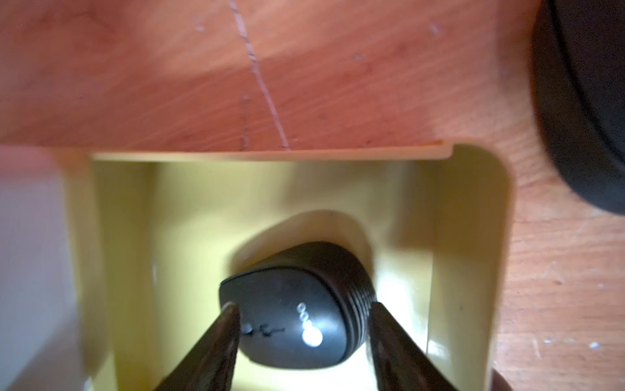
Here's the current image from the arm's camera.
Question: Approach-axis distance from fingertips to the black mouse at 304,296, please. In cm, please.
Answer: 1.4 centimeters

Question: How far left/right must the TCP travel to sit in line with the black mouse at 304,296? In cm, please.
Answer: left by 0.2 centimeters

